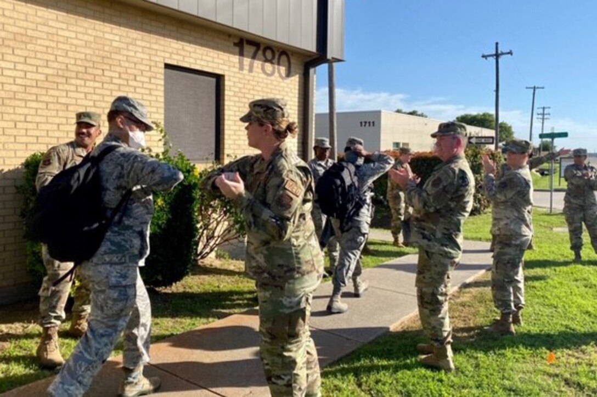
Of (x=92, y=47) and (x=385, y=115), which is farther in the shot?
(x=385, y=115)

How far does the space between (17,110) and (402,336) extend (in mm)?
4662

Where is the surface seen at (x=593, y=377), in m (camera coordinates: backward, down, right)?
(-3.94, 1.48, 2.44)

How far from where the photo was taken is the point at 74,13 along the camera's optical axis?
555 centimetres

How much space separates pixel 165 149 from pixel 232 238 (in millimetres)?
1740

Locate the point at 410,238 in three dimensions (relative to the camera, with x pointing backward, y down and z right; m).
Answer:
(-4.05, 0.34, 0.95)

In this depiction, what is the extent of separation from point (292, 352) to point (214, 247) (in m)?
4.26

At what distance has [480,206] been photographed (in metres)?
16.6

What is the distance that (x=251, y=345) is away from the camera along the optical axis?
14.2ft

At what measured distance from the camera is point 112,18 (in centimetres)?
596

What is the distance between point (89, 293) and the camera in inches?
175

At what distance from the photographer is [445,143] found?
3.95 meters

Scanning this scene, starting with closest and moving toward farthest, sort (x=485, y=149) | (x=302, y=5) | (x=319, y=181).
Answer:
1. (x=319, y=181)
2. (x=302, y=5)
3. (x=485, y=149)

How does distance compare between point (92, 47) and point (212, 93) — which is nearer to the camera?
point (92, 47)

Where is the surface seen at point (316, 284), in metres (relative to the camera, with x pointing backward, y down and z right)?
(-2.87, 0.52, 0.11)

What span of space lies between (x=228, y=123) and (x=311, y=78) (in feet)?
7.35

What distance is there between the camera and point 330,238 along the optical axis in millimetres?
5988

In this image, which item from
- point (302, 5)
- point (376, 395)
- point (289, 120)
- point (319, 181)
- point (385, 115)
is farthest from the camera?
point (385, 115)

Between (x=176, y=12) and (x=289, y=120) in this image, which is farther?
(x=176, y=12)

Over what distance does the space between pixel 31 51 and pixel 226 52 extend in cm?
306

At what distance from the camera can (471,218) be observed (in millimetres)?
15266

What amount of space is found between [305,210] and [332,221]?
112 inches

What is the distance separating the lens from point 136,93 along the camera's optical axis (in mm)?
6305
